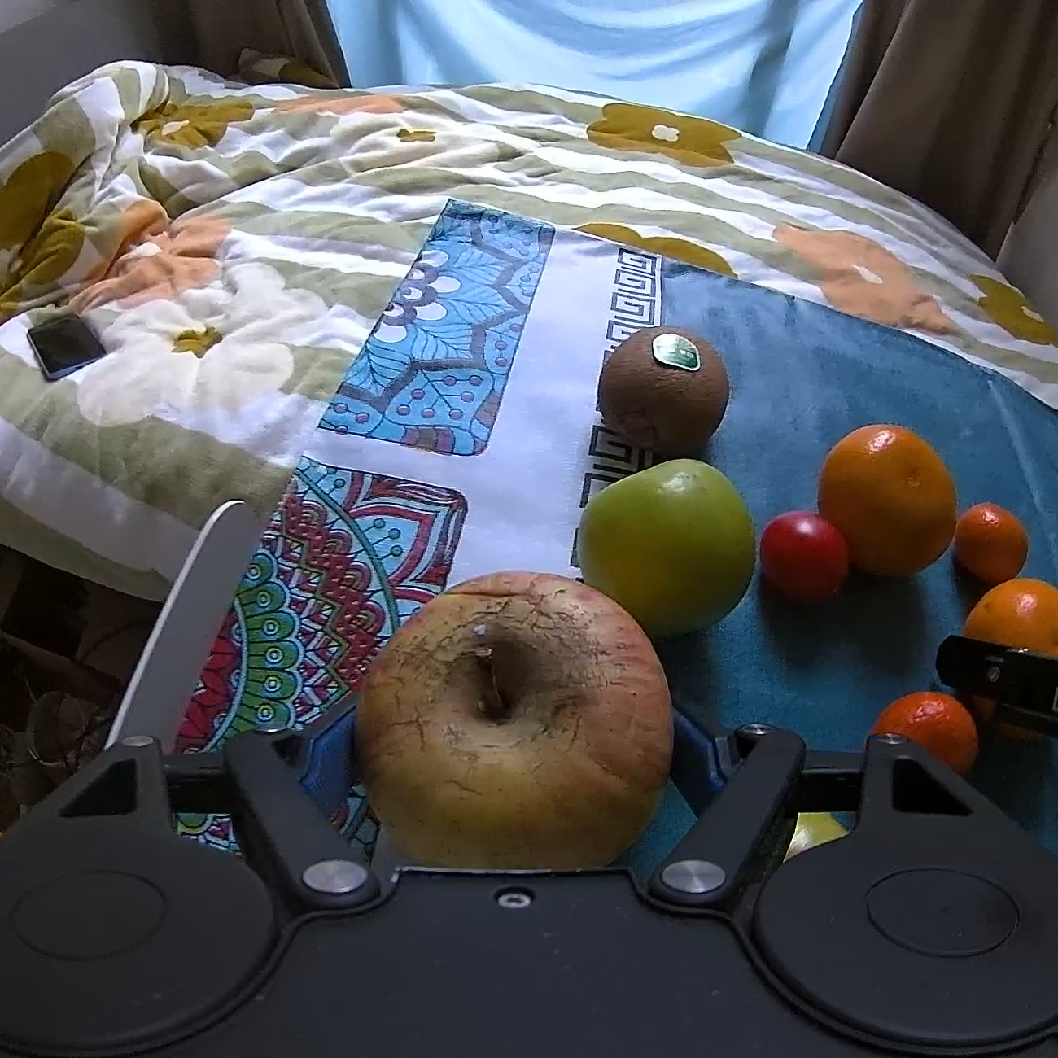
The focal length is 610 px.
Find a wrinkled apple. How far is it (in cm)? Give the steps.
Location: (513, 719)
Endpoints: (356, 718), (671, 723)
Size in pixels = sqrt((671 - 356)^2 + (723 - 718)^2) = 315 px
Real size: about 6.2 cm
Depth = focal length * real size / size in pixels = 610 * 6.2 / 315 = 12.0 cm
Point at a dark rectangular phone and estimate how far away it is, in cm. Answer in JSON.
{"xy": [66, 347], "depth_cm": 52.0}
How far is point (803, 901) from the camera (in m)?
0.053
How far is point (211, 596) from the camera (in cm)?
16.1
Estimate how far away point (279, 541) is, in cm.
19.3
